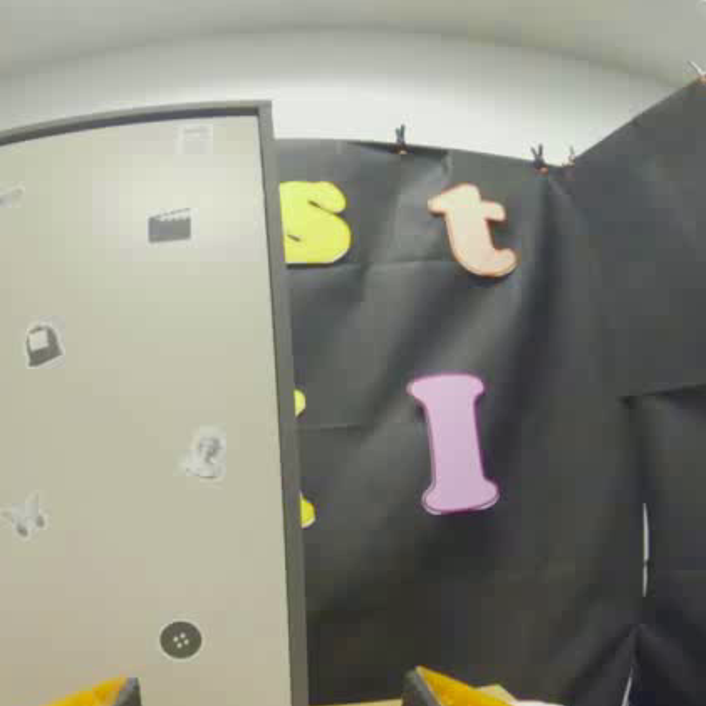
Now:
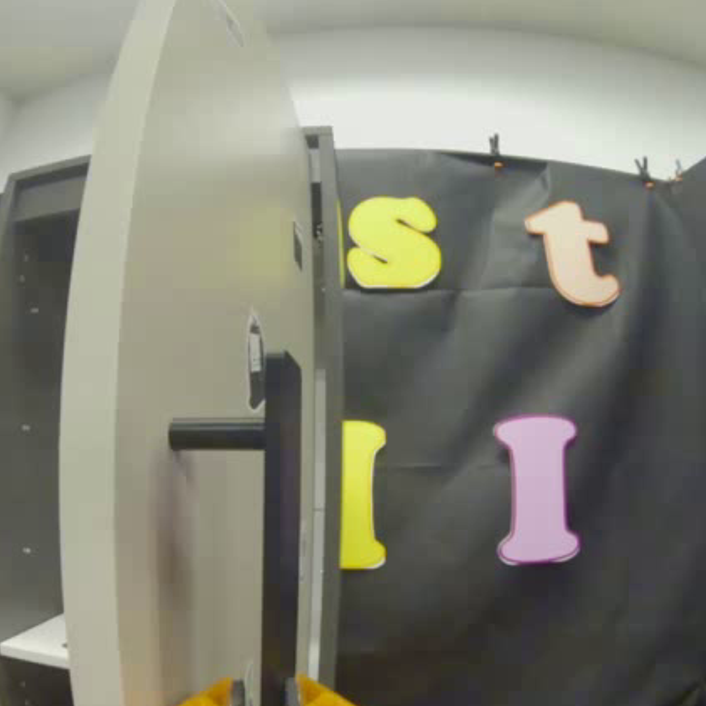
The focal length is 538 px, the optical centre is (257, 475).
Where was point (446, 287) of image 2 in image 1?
[356, 262]
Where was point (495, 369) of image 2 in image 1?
[405, 335]
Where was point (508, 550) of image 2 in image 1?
[432, 500]
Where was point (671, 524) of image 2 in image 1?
[584, 470]
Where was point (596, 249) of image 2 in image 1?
[494, 225]
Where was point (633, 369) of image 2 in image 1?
[532, 333]
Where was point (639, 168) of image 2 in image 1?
[534, 155]
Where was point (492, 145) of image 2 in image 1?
[398, 134]
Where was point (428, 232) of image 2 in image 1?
[338, 212]
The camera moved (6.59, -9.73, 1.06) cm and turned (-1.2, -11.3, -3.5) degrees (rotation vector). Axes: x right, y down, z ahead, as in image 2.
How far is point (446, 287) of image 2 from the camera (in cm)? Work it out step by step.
Match in image 1: (356, 262)
Lens distortion: too large to triangulate
Depth ~ 103.3 cm
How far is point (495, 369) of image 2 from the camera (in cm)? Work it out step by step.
Match in image 1: (405, 335)
Lens distortion: too large to triangulate
Depth ~ 99.5 cm
